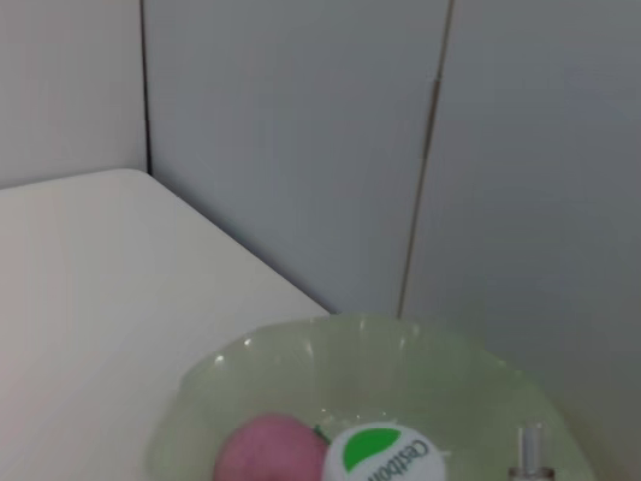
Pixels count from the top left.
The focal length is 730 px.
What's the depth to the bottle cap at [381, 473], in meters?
About 0.18 meters

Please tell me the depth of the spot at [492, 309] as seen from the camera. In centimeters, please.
About 42 centimeters

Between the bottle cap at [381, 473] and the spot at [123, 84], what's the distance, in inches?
About 24 inches

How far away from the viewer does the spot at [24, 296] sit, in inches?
About 21 inches

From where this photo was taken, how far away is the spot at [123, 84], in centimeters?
About 72 centimeters

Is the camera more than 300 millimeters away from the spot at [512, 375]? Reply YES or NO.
YES

